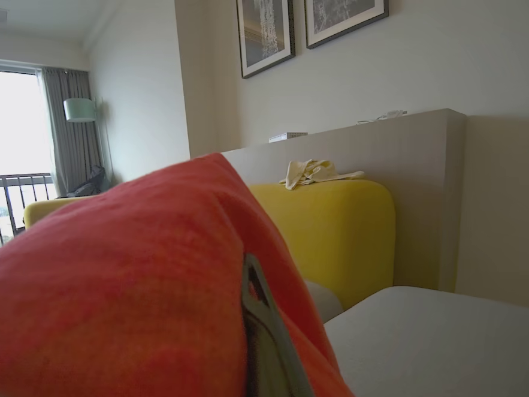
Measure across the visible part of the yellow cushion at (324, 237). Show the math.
True size ≈ 32.5 cm
Opposite edges: (321, 183), (327, 287)
Apparent size = √((327 - 321)² + (287 - 183)²) = 104 px
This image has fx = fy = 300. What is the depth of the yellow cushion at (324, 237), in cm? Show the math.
Distance from the camera = focal length × true size / apparent size = 300 × 32.5 / 104 = 93.8 cm
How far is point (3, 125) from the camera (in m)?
2.822
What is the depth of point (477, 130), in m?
1.043
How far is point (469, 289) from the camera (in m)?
1.104
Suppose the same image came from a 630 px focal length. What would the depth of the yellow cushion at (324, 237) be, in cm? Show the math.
Distance from the camera = focal length × true size / apparent size = 630 × 32.5 / 104 = 196.9 cm
